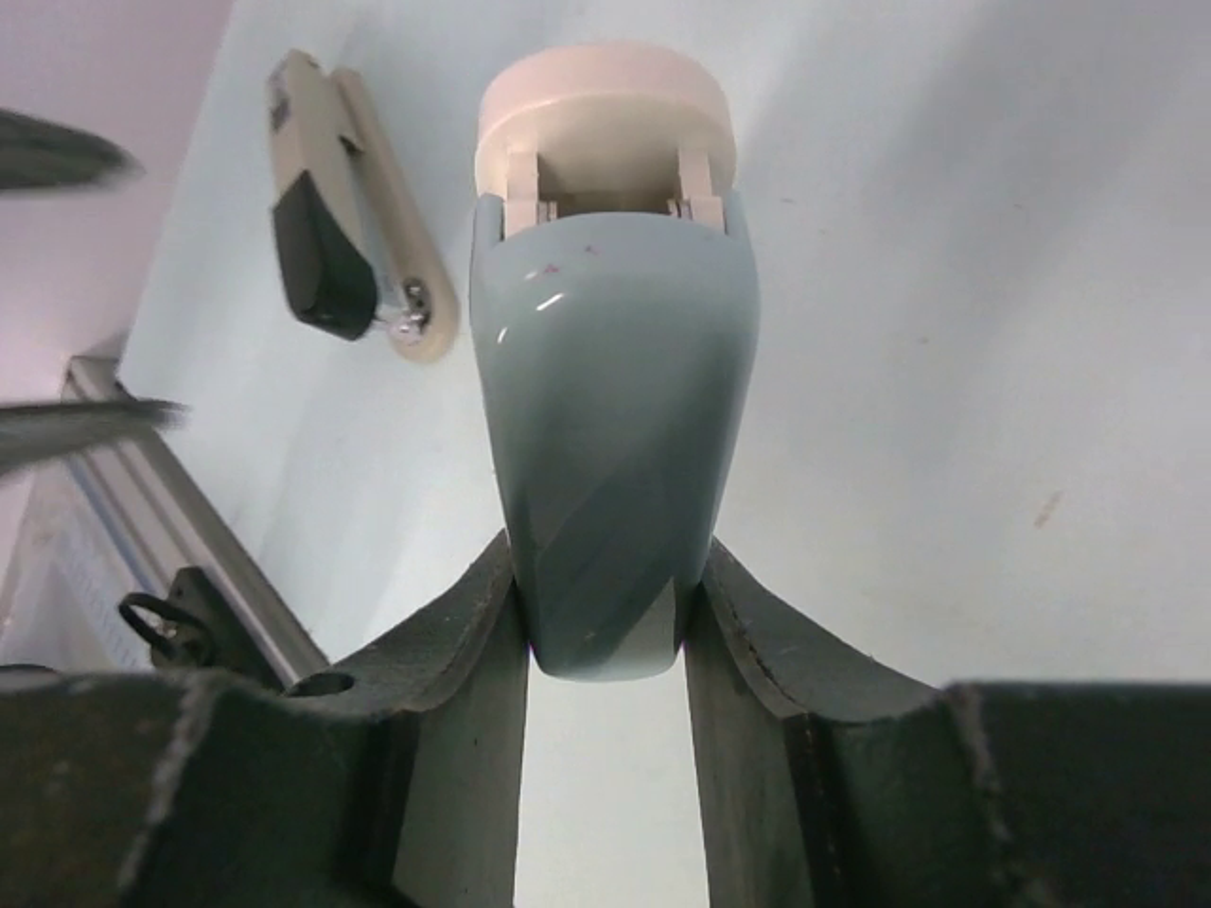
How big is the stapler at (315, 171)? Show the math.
Real size ~ 13.4 cm
Endpoints: (272, 72), (392, 344)
Apparent size = sqrt((392 - 272)**2 + (344 - 72)**2) = 297 px
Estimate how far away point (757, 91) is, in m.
0.235
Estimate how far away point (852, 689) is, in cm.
7.1
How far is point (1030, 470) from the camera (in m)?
0.191
